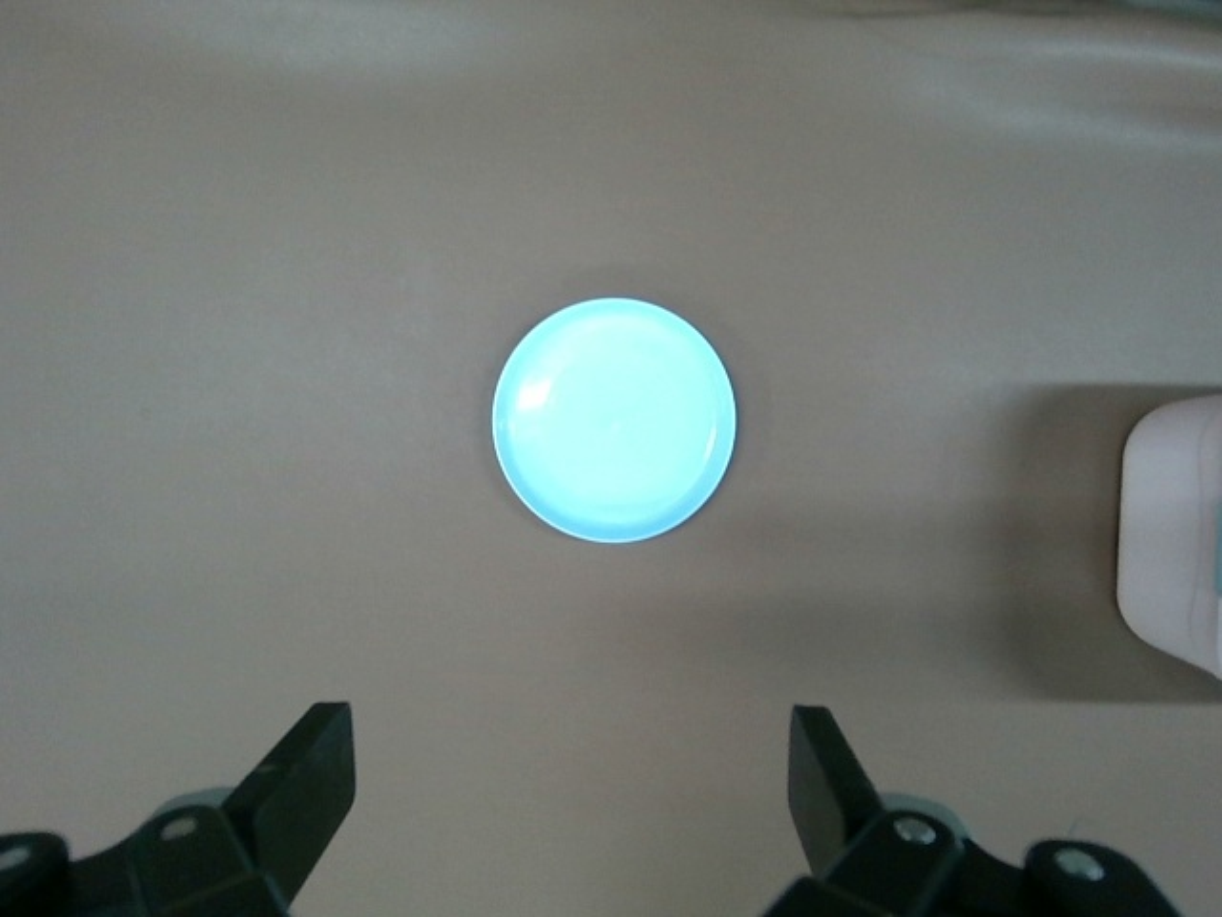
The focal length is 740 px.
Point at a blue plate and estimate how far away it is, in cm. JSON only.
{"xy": [613, 419], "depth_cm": 57.6}
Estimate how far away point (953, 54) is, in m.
0.578
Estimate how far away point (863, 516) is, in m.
0.589
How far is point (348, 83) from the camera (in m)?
0.570
